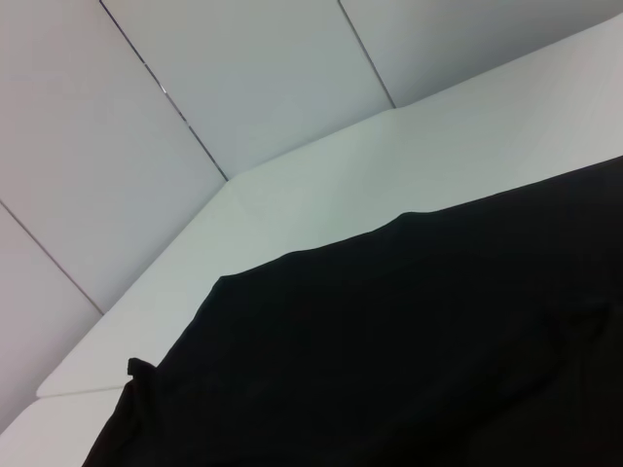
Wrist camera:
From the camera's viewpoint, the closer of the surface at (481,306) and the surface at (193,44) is the surface at (481,306).
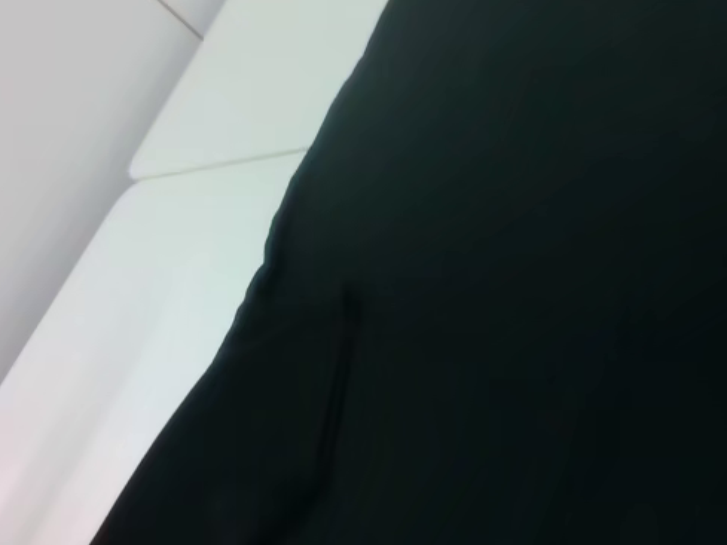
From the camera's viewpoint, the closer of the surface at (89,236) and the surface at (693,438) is the surface at (693,438).
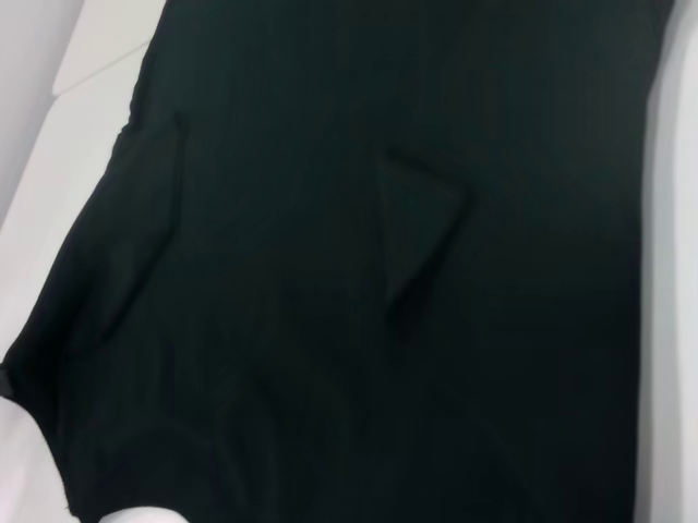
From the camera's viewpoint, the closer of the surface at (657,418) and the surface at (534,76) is the surface at (657,418).
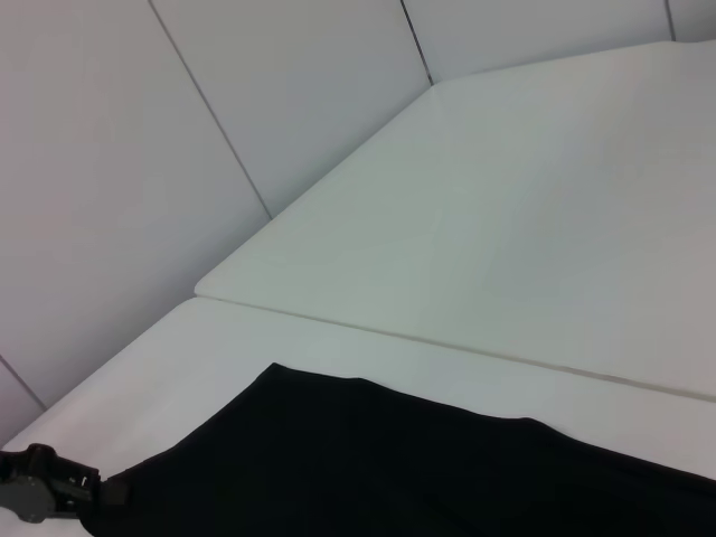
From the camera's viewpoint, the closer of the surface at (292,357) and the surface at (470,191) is the surface at (292,357).
